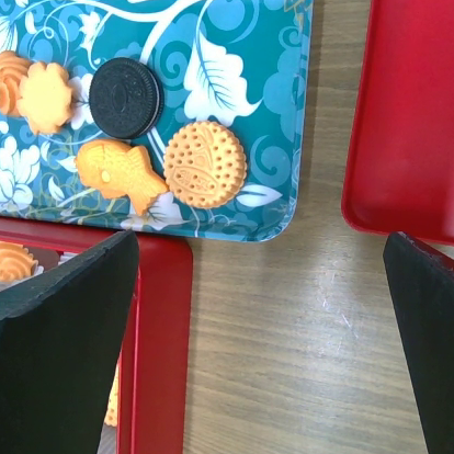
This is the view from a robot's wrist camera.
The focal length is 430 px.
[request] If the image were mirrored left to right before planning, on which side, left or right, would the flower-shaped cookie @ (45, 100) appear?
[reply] right
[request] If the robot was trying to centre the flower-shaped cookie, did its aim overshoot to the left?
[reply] no
